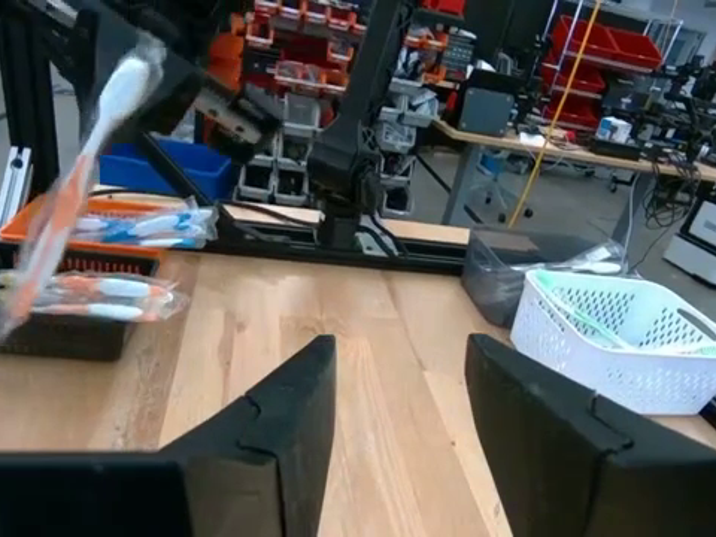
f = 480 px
Query: does the gripper need to shift left to line up with the black basket at pixel (x=67, y=336)
(yes/no)
Result: yes
Query: Report the distance the black basket at pixel (x=67, y=336) lies ahead of the fingertips along the gripper's heading. [mm] Digits only.
Result: 250
